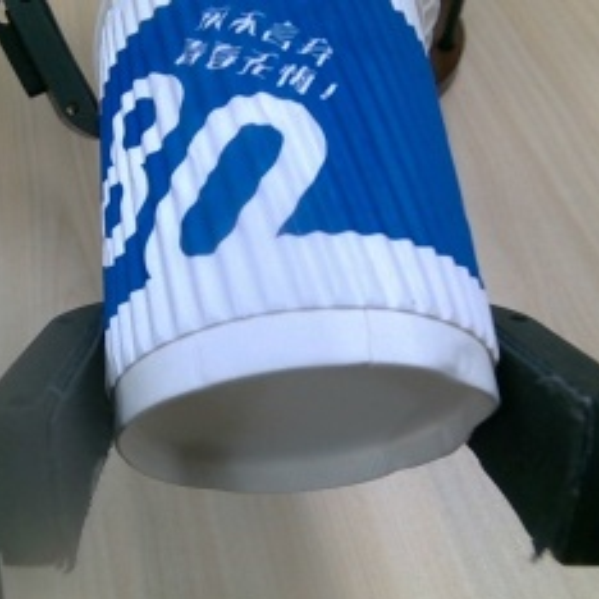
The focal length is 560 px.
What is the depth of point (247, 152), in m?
0.069
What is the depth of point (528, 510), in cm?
7.9
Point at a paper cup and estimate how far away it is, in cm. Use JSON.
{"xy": [300, 336], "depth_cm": 6.2}
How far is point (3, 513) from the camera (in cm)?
6.9
